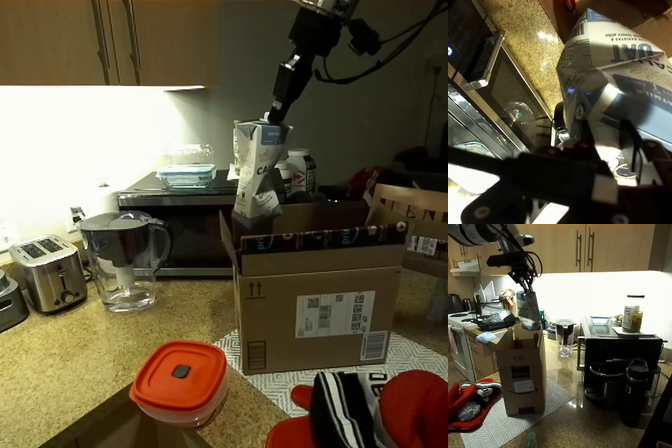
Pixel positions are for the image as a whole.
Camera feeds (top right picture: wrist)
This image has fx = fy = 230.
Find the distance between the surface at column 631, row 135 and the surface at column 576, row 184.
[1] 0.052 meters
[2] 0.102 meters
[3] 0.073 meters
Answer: [3]
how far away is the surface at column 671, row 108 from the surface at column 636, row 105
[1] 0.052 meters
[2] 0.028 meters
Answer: [2]
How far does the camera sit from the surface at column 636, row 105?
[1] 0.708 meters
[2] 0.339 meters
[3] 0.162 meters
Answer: [3]
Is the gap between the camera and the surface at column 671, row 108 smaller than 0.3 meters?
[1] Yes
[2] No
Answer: [1]
